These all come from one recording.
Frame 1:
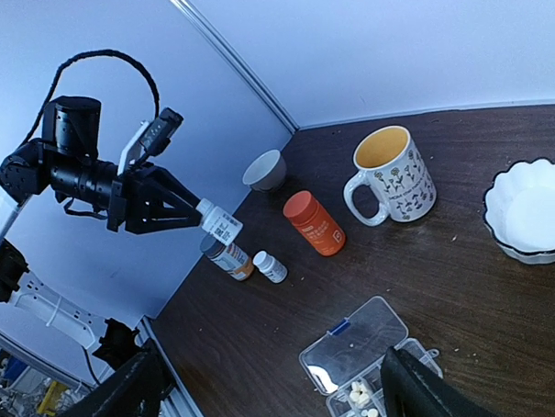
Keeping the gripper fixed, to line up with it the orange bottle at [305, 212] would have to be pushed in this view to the left.
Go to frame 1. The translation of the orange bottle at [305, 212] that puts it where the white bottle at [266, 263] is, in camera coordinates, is 6 centimetres left, 9 centimetres down and 7 centimetres forward.
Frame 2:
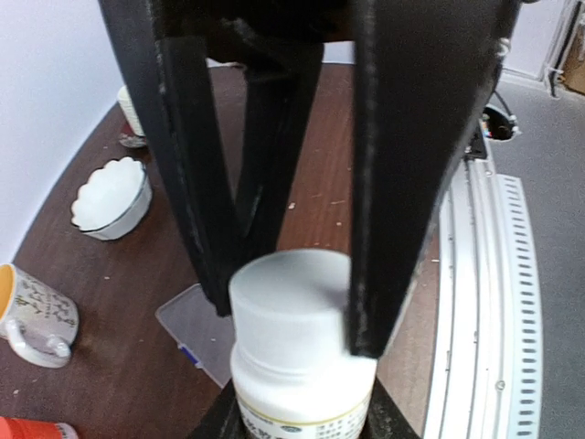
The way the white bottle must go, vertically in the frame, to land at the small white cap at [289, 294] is up.
